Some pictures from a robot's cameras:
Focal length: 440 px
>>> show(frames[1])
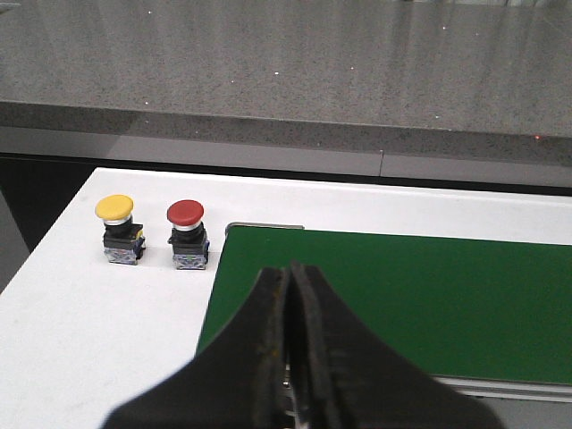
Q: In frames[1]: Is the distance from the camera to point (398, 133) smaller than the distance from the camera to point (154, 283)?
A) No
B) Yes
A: A
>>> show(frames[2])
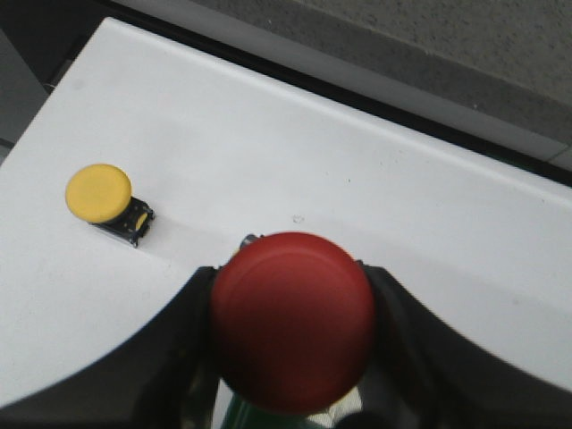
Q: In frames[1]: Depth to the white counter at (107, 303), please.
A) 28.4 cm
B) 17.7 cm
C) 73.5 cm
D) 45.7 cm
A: D
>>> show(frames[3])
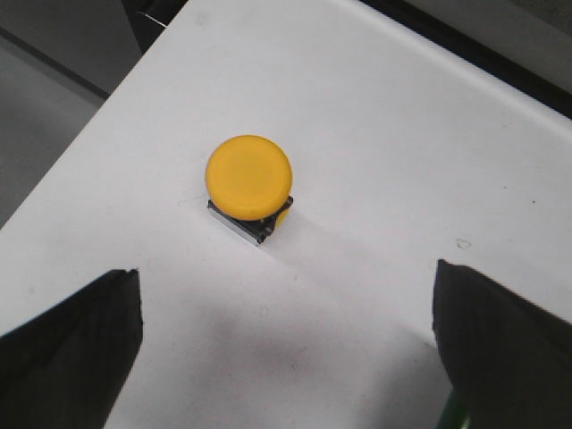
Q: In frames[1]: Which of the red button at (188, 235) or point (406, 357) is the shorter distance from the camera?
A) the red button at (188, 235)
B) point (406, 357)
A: B
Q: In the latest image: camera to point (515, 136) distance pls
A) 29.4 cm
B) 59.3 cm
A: A
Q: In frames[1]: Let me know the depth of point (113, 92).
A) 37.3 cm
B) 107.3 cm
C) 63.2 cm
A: C
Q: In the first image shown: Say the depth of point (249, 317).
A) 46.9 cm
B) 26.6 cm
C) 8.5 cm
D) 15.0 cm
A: C
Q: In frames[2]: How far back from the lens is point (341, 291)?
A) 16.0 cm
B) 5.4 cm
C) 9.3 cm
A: C
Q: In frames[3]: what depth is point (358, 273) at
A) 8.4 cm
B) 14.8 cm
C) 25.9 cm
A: C
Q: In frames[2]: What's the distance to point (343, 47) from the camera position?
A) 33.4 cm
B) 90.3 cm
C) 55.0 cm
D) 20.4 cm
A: A
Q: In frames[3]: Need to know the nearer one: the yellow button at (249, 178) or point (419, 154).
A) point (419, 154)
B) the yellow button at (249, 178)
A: B
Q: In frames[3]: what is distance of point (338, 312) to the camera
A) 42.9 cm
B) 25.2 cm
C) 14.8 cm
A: B
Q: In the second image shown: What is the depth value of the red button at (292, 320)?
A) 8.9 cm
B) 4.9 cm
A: A
